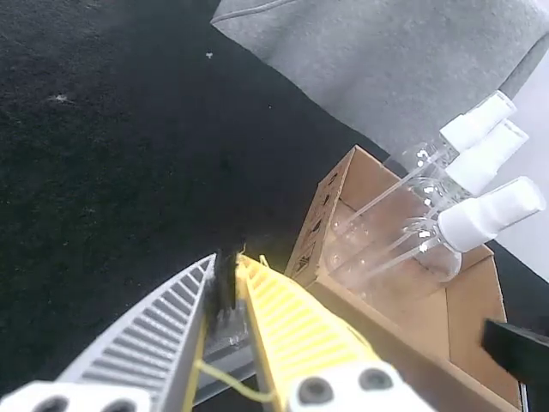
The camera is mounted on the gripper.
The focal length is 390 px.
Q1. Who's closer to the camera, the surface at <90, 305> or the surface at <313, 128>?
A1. surface at <90, 305>

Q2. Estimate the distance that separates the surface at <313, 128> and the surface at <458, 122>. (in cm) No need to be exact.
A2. 16

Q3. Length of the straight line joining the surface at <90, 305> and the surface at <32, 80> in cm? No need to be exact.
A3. 15

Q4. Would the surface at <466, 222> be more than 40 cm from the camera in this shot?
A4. No

